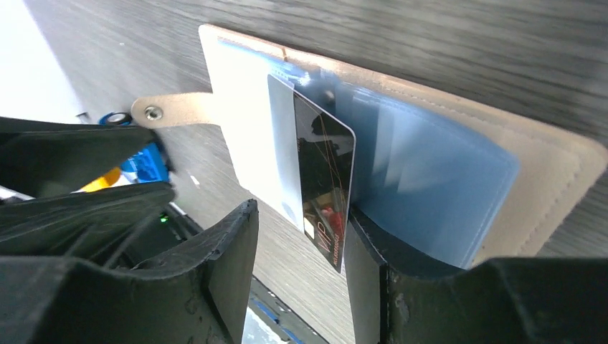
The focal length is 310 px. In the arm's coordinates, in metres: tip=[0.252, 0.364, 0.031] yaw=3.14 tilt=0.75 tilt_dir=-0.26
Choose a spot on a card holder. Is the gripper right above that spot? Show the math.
Card holder: at (559, 168)
Spot straight below the gripper: (303, 204)
Offset right in the image ≈ 0.079 m
Offset up in the image ≈ 0.059 m
Image right, in the arm's axes = (cos(yaw), sin(yaw)) = (cos(3.14), sin(3.14)) = (-1.000, 0.002)
Image up, in the arm's axes = (-sin(yaw), cos(yaw)) = (-0.002, -1.000)
Move = offset right · image right + offset up · image up = 0.079 · (-1.000, 0.002) + 0.059 · (-0.002, -1.000) = (-0.079, -0.059) m
New position = tip + move = (0.252, 0.364) + (-0.079, -0.059) = (0.173, 0.305) m
Length of the move = √((-0.079)² + (-0.059)²) = 0.099 m
Lined up (within 0.02 m)? 0.099 ≥ 0.02, so no
